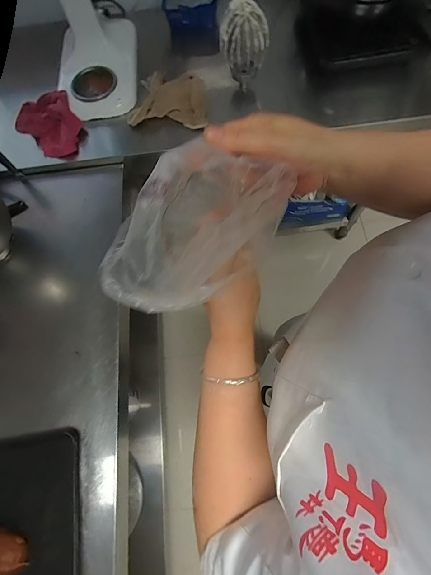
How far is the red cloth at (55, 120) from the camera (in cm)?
82.9
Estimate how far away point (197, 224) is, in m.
0.212
